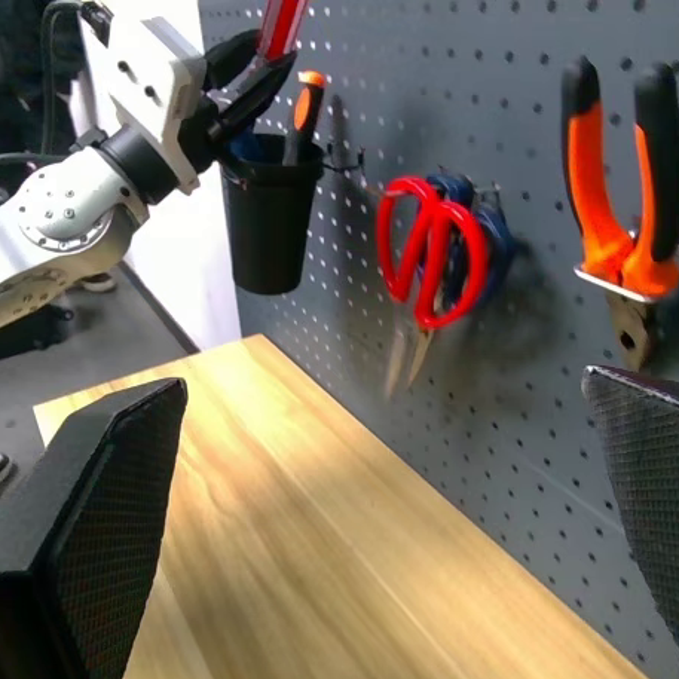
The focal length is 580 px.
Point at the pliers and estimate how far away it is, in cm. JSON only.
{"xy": [641, 271], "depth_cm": 24.7}
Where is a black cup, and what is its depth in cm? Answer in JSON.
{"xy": [254, 214], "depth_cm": 44.3}
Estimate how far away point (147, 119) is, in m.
0.327
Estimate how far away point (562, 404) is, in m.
0.375
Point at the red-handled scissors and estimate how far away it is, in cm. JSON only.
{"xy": [442, 222], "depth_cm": 33.6}
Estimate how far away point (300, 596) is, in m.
0.440
